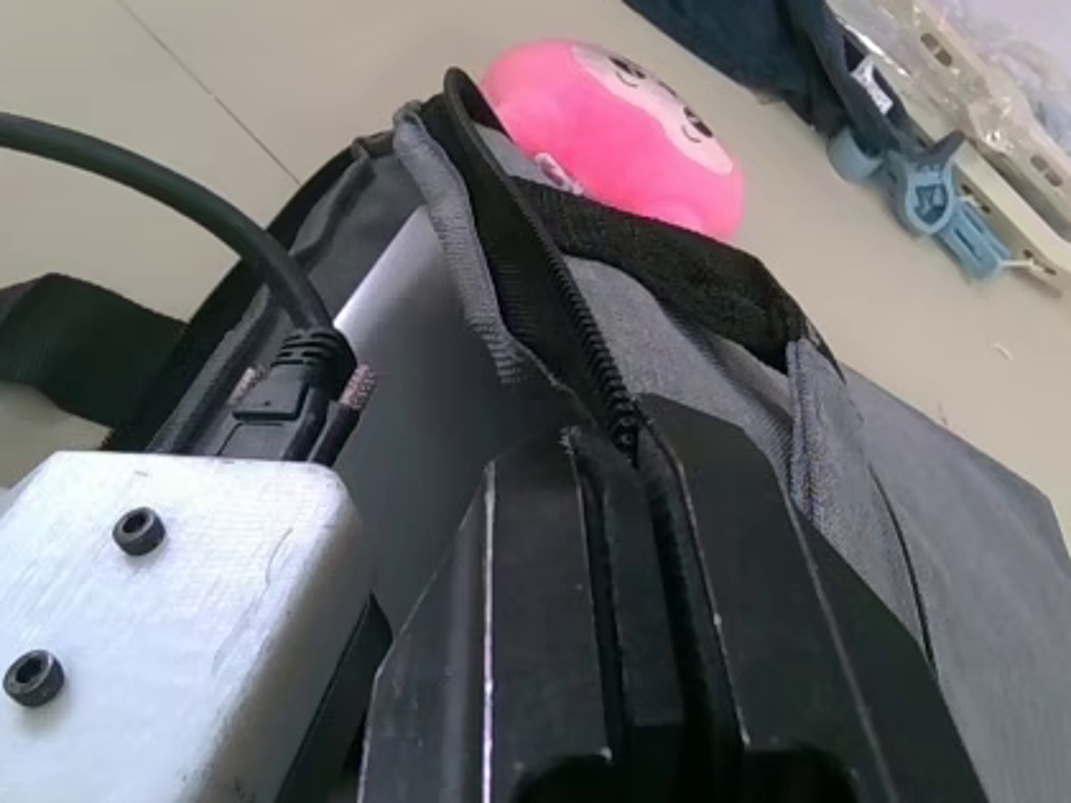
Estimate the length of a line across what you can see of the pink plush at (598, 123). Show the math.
True span ≈ 9.5 cm
Edges: (490, 69), (743, 196)
Span in the image = √((743 − 490)² + (196 − 69)²) = 283 px
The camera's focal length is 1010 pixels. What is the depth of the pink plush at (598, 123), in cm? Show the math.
Depth = focal length × true span ÷ span in the image = 1010 × 9.5 ÷ 283 = 33.9 cm
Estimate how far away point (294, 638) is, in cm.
10.2
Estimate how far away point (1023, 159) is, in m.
0.504
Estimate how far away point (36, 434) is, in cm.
23.4
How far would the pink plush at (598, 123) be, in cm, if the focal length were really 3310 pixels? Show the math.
Depth = focal length × true span ÷ span in the image = 3310 × 9.5 ÷ 283 = 111.1 cm
